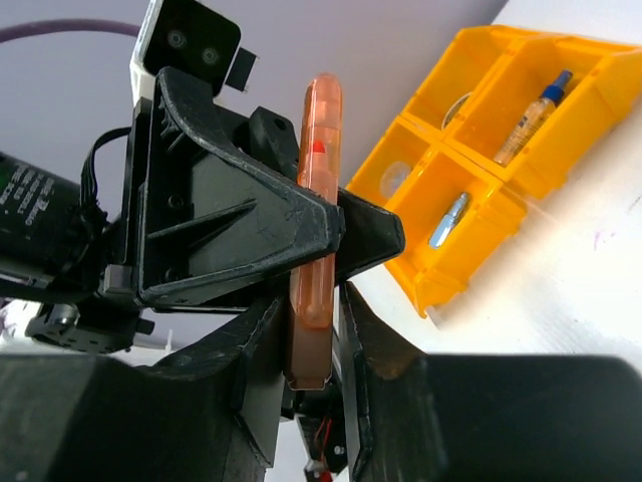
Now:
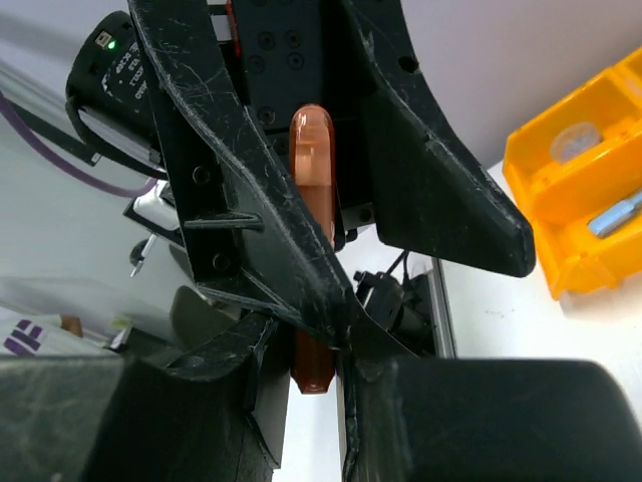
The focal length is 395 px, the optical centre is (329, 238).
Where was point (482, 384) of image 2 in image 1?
on the gripper
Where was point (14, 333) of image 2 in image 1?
out of view
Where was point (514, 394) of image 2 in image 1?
on the gripper
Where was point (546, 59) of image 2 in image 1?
[354, 121]
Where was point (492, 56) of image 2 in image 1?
hidden
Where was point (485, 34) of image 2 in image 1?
[296, 113]
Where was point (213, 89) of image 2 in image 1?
moved
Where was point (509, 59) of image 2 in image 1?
hidden
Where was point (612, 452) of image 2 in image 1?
on the gripper
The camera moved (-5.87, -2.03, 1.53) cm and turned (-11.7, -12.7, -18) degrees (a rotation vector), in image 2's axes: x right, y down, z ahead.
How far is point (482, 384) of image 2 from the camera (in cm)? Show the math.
Same point in image 1: it moves with the camera, so can't triangulate
Depth by eye ≈ 3.2 cm
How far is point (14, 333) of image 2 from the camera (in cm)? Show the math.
Same point in image 1: out of view, so can't triangulate
Depth by eye ≈ 192.8 cm
